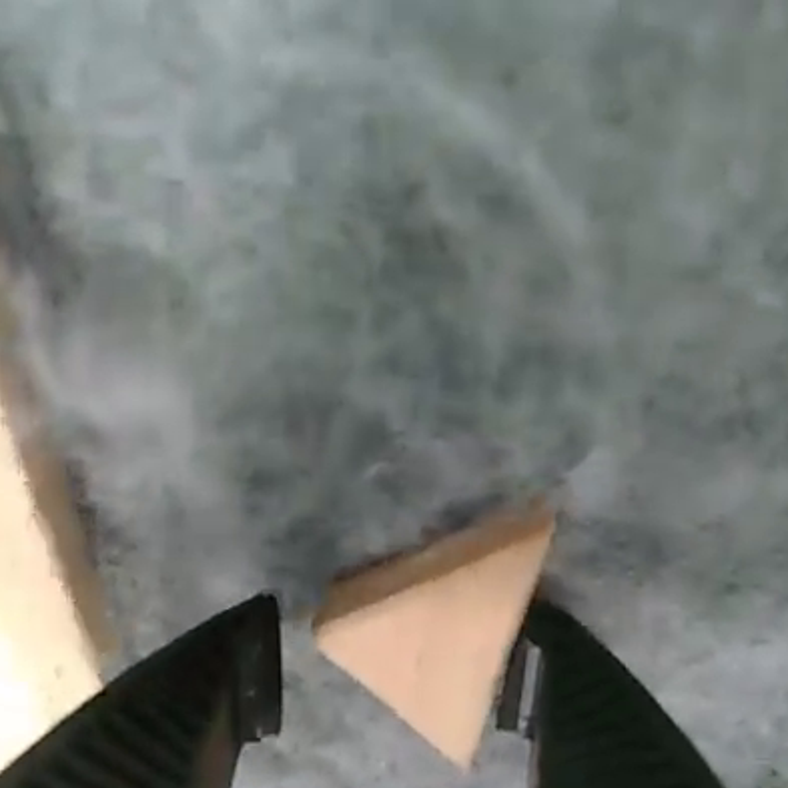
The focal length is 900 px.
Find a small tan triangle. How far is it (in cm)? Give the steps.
Position in the image: (420, 626)
Opposite edges: (341, 579), (512, 641)
Span in pixels = √((512 − 341)² + (641 − 579)²) = 182 px
Physical span ≈ 2.2 cm
Distance from the camera = focal length × physical span ÷ span in pixels = 900 × 2.2 ÷ 182 = 10.9 cm
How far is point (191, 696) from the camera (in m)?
0.103
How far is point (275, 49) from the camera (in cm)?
7.7
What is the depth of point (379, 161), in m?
0.083
